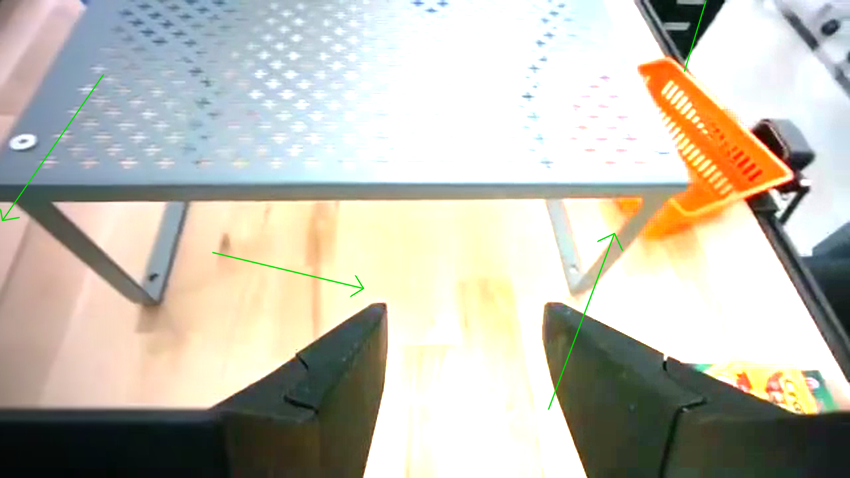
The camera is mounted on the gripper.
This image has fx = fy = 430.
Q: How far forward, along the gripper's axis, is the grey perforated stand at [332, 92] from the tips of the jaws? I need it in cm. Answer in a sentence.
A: Looking down the gripper's axis, the fingertips are behind the grey perforated stand at [332, 92] by 13.6cm.
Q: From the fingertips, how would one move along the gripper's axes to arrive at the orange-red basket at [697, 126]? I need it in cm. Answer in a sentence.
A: Seen from the gripper's frame, the fingertips reach the orange-red basket at [697, 126] by moving 22.2cm to the right, 2.4cm up and 28.6cm forward.
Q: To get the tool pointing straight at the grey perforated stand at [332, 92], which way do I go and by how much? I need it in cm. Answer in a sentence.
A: You point straight at the grey perforated stand at [332, 92] after moving 6.0cm to the left and 5.3cm up.
